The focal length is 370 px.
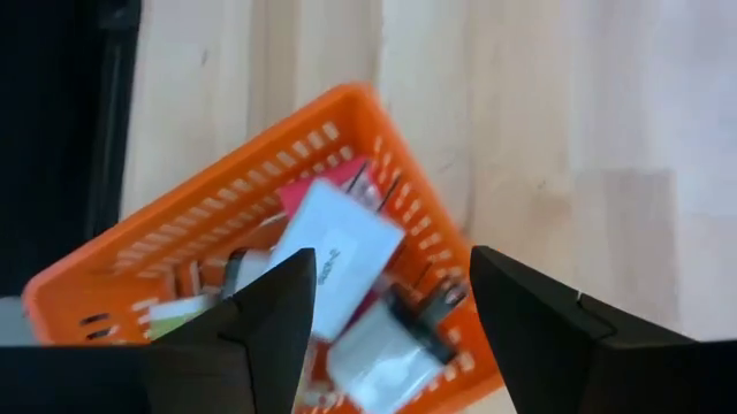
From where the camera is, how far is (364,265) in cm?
13.5

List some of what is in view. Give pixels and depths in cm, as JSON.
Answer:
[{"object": "orange basket", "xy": [137, 248], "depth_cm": 15.7}, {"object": "white charger", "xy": [386, 344], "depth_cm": 12.6}, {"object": "white box", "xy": [334, 259], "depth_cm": 13.5}]

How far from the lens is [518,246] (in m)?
0.18

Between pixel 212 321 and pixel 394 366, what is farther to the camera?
pixel 394 366

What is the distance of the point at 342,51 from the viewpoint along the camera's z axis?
0.662ft

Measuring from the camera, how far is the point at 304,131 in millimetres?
145

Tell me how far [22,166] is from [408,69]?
23.7cm

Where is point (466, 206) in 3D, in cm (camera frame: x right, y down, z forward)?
(5.0, 0.1, 18.5)

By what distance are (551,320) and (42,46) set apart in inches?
12.17

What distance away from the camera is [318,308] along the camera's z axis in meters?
0.13

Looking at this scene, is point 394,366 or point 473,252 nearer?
point 473,252

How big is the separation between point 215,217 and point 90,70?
143 millimetres

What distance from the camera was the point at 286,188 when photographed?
0.16 meters

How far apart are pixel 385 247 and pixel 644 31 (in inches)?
6.62

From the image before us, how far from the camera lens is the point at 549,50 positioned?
18.6cm

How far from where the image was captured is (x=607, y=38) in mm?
182

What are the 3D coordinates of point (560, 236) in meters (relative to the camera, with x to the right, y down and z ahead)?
(0.092, 0.015, 0.177)

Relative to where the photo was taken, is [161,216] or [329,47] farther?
[329,47]
